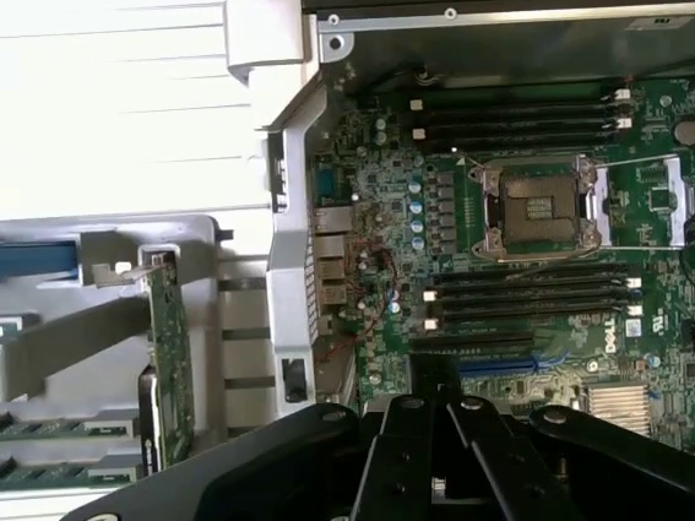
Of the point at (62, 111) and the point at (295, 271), the point at (62, 111) is lower.
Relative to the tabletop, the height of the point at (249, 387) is 0.0 centimeters.
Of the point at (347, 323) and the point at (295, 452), the point at (295, 452) is higher.
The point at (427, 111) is 2.3 centimeters above the tabletop.
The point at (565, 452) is 27.9 centimeters above the tabletop.
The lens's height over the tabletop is 37.5 centimeters.
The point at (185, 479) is 29.7 centimeters above the tabletop.
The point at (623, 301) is 1.7 centimeters above the tabletop.
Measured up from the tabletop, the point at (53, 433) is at 2.9 centimeters.
